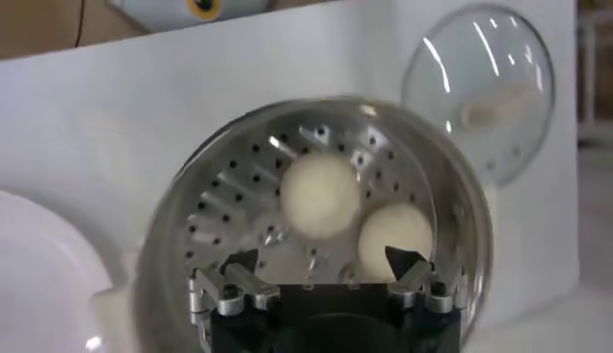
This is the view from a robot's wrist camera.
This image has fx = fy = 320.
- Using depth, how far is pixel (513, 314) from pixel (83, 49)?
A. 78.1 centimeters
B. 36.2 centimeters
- A
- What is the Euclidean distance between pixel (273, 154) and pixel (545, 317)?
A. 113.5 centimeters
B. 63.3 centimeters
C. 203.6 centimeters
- B
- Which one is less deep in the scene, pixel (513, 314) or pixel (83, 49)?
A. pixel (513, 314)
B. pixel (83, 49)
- B
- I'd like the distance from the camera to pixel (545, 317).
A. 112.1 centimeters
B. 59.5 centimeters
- B
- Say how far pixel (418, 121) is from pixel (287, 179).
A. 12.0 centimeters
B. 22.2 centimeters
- A
